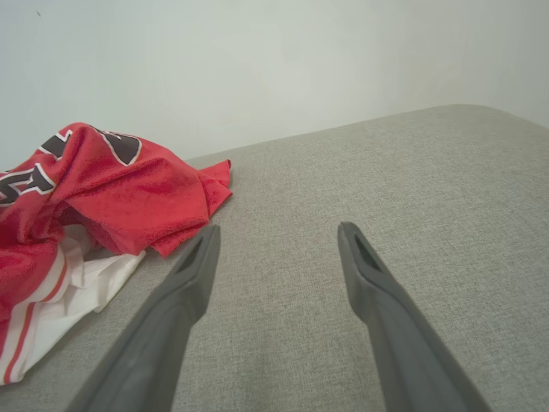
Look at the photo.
Does the surface at <333, 259> lie beyond 12 in of the camera? Return a boolean.
false
Say which is more distant from the camera: the surface at <162, 341> or the surface at <462, 185>.
The surface at <462, 185>, it's more distant.
Distance from the surface at <466, 190> to the surface at <1, 247>?
Around 13.9 in, point to point.
Identify the one closer to the camera: the surface at <40, 88> or the surface at <332, 293>.
Closer: the surface at <332, 293>
